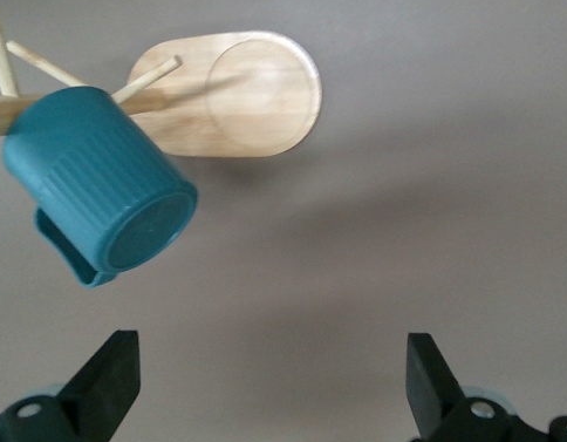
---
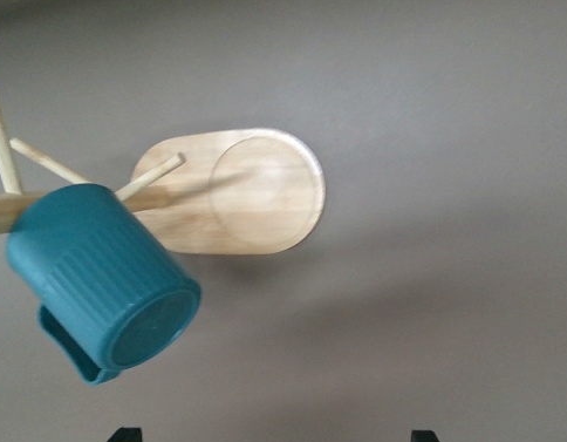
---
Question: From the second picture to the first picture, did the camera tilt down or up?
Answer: down

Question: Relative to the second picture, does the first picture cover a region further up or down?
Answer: down

